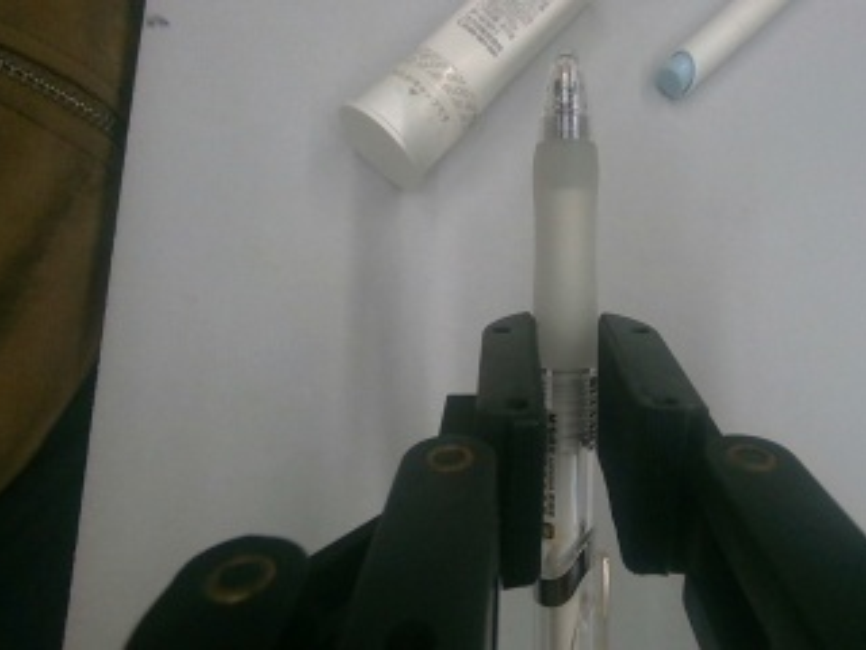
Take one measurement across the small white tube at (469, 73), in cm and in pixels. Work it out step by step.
Actual span ≈ 2.1 cm
Edges: (430, 37), (494, 96)
Span in the image = √((494 - 430)² + (96 - 37)²) = 87 px
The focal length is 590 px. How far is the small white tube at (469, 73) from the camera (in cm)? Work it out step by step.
Depth = focal length × actual span / span in the image = 590 × 2.1 / 87 = 14.2 cm
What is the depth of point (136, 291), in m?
0.14
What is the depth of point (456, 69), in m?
0.15
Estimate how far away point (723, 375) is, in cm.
18.1
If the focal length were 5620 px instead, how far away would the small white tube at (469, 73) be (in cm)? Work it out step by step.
Depth = focal length × actual span / span in the image = 5620 × 2.1 / 87 = 135.7 cm
